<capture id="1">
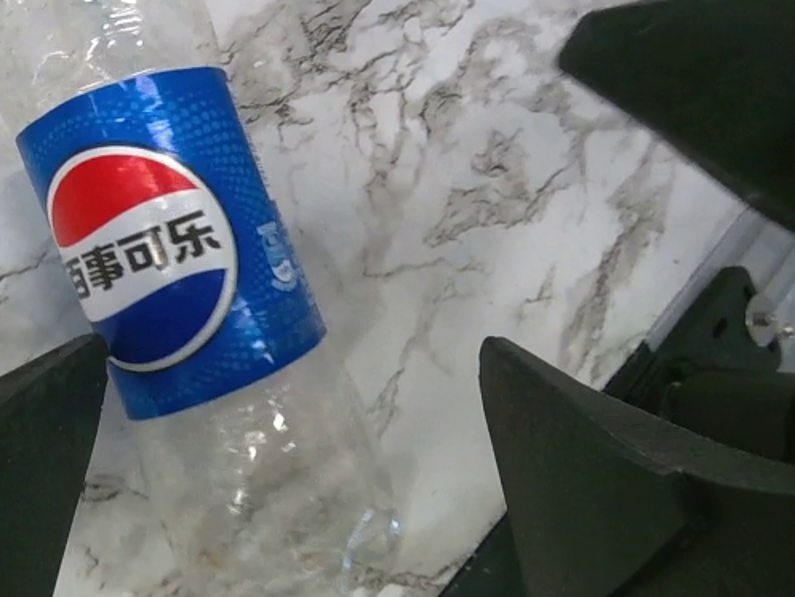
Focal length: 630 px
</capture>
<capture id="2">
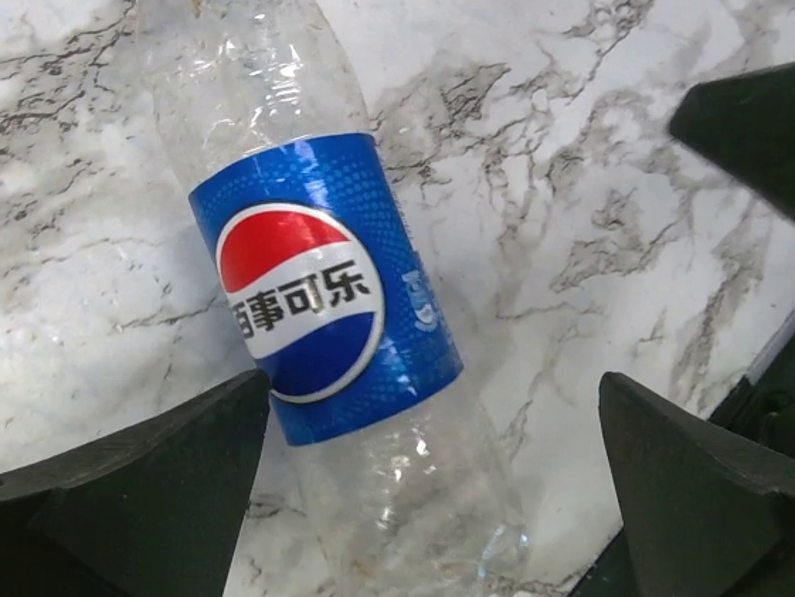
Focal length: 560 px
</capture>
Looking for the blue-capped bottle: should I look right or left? Left.
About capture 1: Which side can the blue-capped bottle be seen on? Left.
